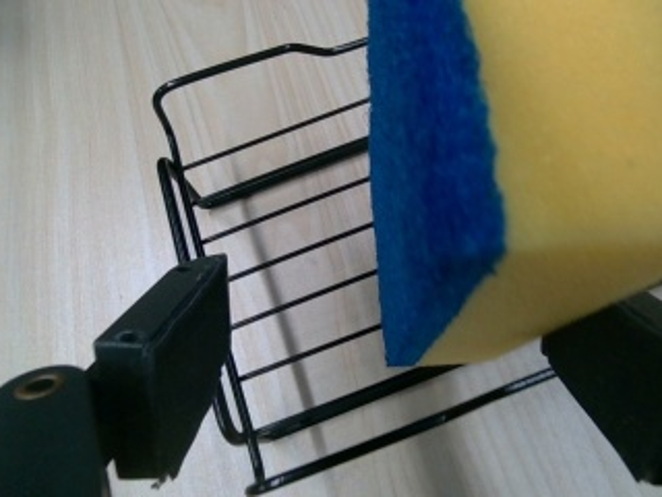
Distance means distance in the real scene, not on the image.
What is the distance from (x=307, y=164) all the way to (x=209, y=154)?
51 millimetres

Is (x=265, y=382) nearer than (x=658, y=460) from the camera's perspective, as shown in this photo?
No

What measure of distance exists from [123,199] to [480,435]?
192mm

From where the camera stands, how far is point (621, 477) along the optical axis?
151 millimetres

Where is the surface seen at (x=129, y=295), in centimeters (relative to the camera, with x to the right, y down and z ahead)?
(-9.0, 2.1, 20.3)

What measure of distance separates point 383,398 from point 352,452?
2.2 centimetres

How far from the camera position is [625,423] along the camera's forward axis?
72 mm

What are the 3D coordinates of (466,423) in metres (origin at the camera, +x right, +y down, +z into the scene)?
(0.050, 0.064, 0.164)

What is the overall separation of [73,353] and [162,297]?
0.486 ft

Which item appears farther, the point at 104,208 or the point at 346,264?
the point at 104,208

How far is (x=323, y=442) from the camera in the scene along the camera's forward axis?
169mm

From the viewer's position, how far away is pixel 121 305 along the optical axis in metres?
0.202

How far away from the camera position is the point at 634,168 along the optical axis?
0.139 feet

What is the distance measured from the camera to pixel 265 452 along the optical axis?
0.559 ft

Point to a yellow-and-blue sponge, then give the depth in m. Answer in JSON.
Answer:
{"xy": [545, 164], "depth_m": 0.044}

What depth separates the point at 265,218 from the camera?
0.207 meters

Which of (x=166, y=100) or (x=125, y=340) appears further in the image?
(x=166, y=100)

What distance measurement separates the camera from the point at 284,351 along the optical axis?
0.603 feet
